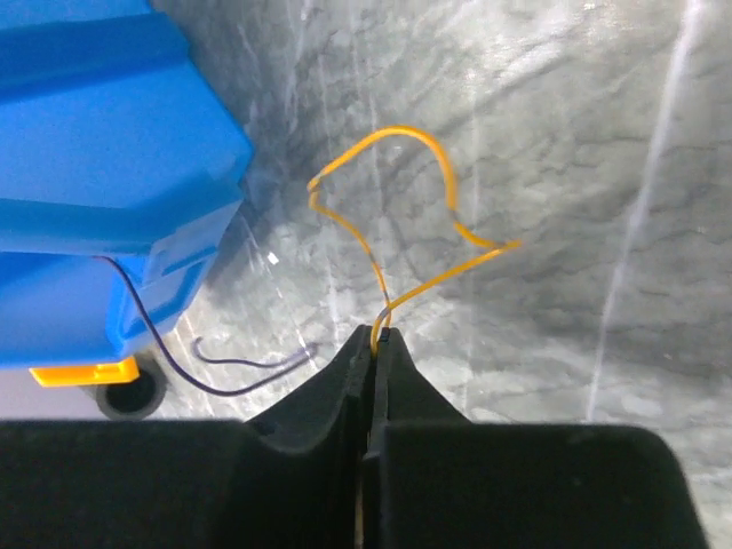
**Question:** Which is the more faraway one, point x=389, y=101 or point x=453, y=413?
**Answer:** Between point x=389, y=101 and point x=453, y=413, the one lying at greater depth is point x=389, y=101.

**Question:** For this image, determine the depth of point x=371, y=373. (in mm)
**Answer:** The camera sees point x=371, y=373 at a depth of 103 millimeters.

**Question:** Tell me the distance from the viewpoint to point x=695, y=348. (in mm)
**Answer:** From the viewpoint of this photo, point x=695, y=348 is 108 millimeters away.

**Question:** What is the distance between the camera and point x=610, y=124 (mm)?
**Answer:** The camera's distance to point x=610, y=124 comes out to 98 millimeters.

**Question:** Tell me the distance between the camera and point x=580, y=100. (in mm)
**Answer:** Point x=580, y=100 has a depth from the camera of 100 millimeters.

**Question:** how far away is point x=46, y=178 from the camera in this shot
(in mm)
**Answer:** Point x=46, y=178 lies at roughly 139 millimeters from the camera.

